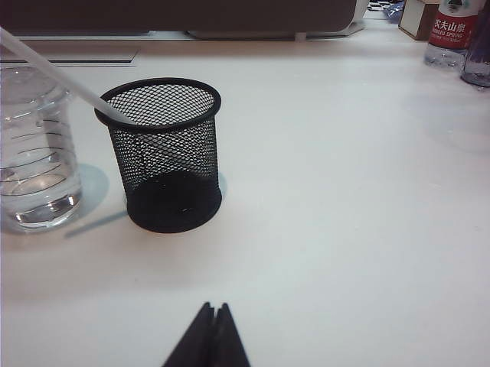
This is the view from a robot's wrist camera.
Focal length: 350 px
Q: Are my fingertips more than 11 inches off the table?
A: no
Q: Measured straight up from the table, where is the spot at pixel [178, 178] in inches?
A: about 1.9 inches
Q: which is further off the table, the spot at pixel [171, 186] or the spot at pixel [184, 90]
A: the spot at pixel [184, 90]
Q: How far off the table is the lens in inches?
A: about 8.2 inches
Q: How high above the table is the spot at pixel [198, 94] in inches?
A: about 3.6 inches
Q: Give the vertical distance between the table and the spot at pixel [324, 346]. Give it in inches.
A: about 0.0 inches
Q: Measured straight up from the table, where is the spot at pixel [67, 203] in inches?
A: about 0.6 inches
